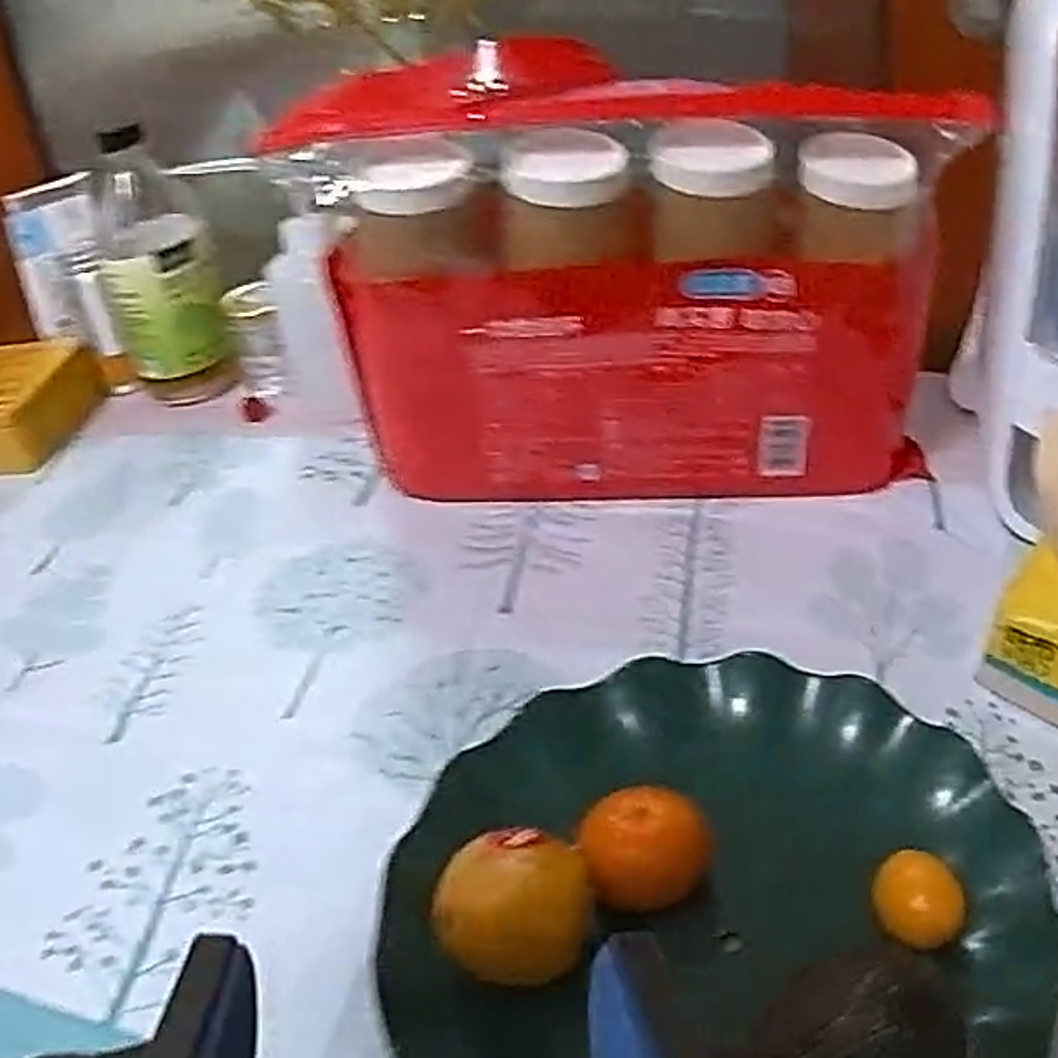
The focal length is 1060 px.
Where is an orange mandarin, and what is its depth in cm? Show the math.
Pixel: (645, 848)
Opposite edges: (623, 788), (671, 908)
Size in pixels = sqrt((671 - 623)**2 + (908 - 788)**2) = 129 px
Real size ~ 4.5 cm
Depth = focal length * real size / size in pixels = 1060 * 4.5 / 129 = 37.0 cm
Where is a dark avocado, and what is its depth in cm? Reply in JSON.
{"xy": [866, 1039], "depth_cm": 27.1}
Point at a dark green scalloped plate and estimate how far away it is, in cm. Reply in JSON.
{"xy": [767, 709], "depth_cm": 41.1}
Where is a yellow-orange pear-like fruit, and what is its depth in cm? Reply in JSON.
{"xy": [515, 909], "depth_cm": 33.1}
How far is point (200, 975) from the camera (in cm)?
11.2
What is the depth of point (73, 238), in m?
0.701
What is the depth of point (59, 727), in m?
0.495
